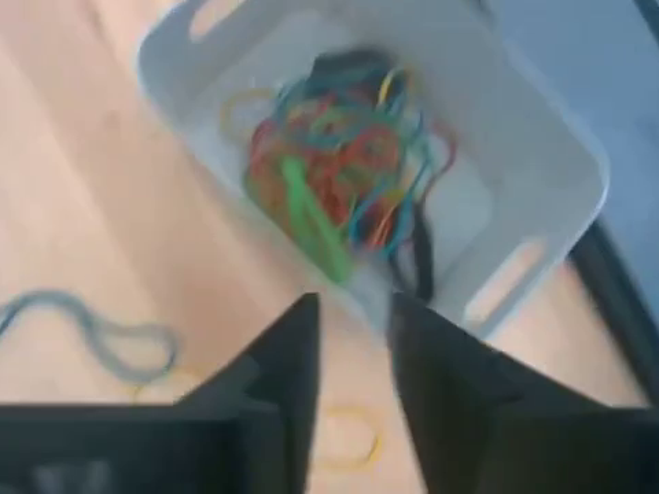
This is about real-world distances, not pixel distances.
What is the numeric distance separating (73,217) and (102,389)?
0.309 feet

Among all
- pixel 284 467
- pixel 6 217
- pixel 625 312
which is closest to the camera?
pixel 284 467

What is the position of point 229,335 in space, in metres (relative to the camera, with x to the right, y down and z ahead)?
(-0.057, 0.050, 0.250)

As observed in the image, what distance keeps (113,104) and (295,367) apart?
0.229 m

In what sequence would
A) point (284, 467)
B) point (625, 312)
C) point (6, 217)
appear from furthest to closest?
point (625, 312) → point (6, 217) → point (284, 467)

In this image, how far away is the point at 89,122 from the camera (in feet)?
0.786

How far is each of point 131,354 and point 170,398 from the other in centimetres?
3.2

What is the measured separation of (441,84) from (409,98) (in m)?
0.028

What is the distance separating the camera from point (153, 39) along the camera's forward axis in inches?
7.02

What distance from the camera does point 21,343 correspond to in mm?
223

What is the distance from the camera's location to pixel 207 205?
0.827 feet

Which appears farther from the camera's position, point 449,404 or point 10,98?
point 10,98

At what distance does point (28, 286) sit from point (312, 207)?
0.514 ft

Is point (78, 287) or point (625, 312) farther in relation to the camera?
point (625, 312)

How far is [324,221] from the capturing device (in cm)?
23.8

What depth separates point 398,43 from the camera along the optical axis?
0.805 ft

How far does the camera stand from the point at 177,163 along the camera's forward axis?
0.249 meters

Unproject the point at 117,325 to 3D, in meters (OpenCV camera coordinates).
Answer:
(-0.116, 0.043, 0.235)

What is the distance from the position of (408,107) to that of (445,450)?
0.786 feet

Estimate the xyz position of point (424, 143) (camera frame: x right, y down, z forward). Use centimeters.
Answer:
(5.9, -6.5, 28.1)

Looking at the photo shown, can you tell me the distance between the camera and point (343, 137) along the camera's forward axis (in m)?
0.242

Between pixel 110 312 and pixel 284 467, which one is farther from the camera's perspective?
pixel 110 312

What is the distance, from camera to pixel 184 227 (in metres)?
0.248
